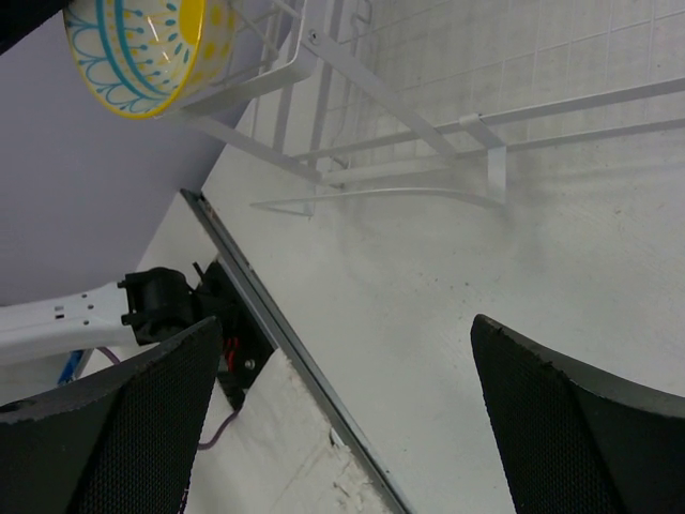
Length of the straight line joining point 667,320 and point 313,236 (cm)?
About 36.8 centimeters.

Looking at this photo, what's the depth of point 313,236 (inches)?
Close to 20.9 inches.

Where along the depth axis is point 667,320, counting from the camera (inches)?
That's 11.5 inches.

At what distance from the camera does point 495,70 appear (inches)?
The camera is 16.1 inches from point 495,70.

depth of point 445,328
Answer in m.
0.396 meters, roughly.

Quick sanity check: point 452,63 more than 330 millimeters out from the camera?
yes

